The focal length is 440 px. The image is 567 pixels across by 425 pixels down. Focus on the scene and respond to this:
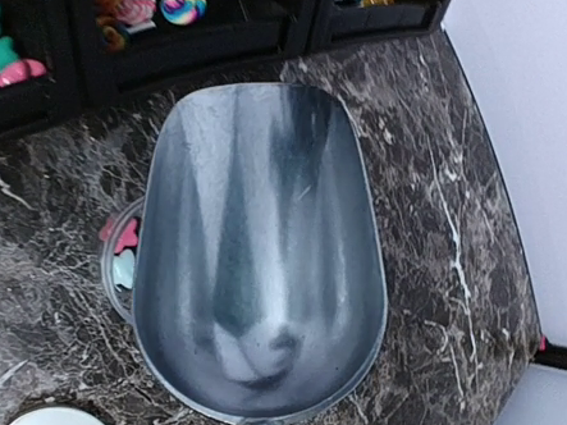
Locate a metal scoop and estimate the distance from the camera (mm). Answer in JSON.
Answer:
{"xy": [260, 252], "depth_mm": 118}

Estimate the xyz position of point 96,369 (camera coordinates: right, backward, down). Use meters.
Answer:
(-0.121, -0.255, 0.102)

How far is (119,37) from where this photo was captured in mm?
207

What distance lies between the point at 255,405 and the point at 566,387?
0.750 metres

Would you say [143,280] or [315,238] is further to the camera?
[315,238]

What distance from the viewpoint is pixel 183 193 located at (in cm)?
11.9

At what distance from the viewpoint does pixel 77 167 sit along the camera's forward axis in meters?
0.252

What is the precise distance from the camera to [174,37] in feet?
0.608

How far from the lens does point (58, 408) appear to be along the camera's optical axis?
9.23 inches

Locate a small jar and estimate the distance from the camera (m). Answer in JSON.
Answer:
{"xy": [119, 257], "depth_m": 0.261}

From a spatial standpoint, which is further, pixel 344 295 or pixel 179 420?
pixel 179 420

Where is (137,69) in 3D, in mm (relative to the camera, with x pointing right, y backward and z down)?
(-65, -184, -65)

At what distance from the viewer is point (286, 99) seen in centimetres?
13.4

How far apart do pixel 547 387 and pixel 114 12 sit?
79.7cm

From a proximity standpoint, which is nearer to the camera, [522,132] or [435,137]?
[435,137]

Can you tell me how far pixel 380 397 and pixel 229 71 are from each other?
13.22 inches

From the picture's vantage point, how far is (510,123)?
0.504 meters

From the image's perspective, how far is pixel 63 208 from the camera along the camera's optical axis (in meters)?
0.247

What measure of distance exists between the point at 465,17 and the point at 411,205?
250 millimetres
